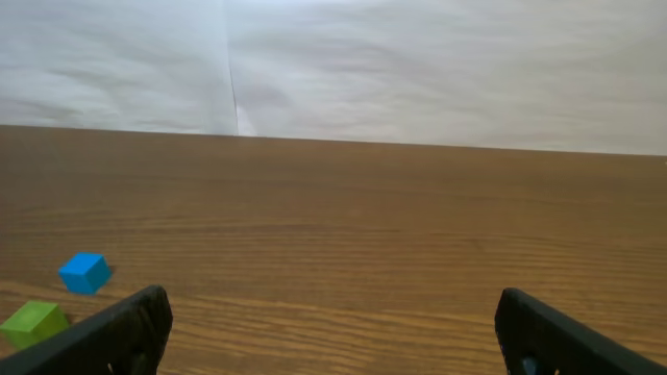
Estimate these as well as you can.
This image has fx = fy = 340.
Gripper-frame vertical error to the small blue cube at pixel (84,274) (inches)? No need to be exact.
Move 5 in down.

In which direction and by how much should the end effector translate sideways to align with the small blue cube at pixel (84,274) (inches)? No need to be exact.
About 9 in to the left.

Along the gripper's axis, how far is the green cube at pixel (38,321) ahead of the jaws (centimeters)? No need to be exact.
That'd be 10 cm.

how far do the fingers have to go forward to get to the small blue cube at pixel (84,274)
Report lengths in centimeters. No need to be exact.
Something like 16 cm.

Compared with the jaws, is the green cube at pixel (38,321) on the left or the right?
That's left.

